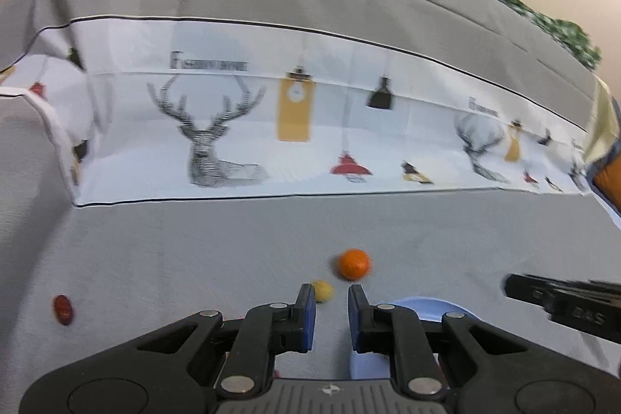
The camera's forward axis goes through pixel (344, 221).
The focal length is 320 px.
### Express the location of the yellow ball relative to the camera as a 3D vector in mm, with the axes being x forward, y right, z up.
(348, -10, -85)

